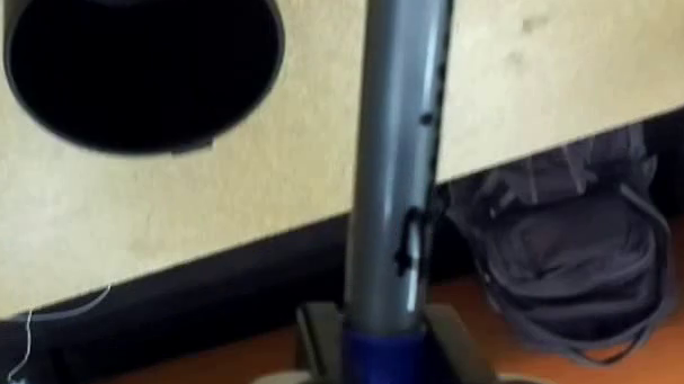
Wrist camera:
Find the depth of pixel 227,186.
Roughly 46.4cm.
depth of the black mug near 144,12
Roughly 33.4cm from the viewpoint.
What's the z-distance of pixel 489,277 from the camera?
Depth: 159.4cm.
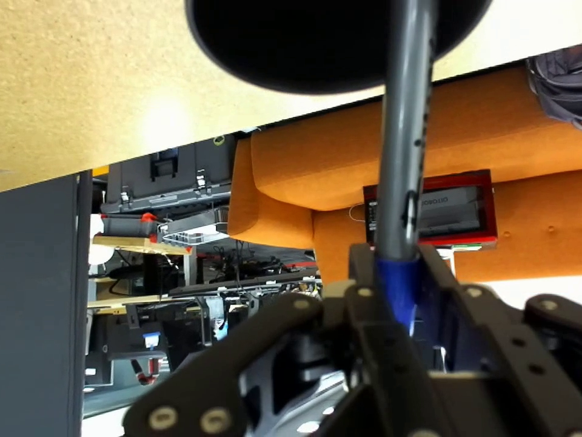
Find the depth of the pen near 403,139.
Roughly 14.2cm.
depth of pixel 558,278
Roughly 208.4cm from the viewpoint.
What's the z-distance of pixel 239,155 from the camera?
Depth: 202.0cm.
